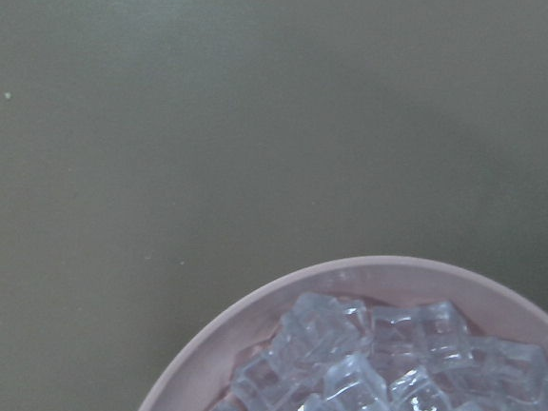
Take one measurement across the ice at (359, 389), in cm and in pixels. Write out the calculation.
Real span ≈ 2.2 cm
Opposite edges: (338, 408), (378, 374)
Apparent span = √((378 - 338)² + (408 - 374)²) = 52 px
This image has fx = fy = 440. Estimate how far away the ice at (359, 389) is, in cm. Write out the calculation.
Distance from the camera = focal length · real span / apparent span = 440 · 2.2 / 52 = 18.6 cm
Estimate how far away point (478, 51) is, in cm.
31.4
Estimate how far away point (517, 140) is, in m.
0.30
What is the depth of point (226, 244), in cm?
26.0
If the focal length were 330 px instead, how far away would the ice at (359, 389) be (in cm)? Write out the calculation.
Distance from the camera = focal length · real span / apparent span = 330 · 2.2 / 52 = 14.0 cm
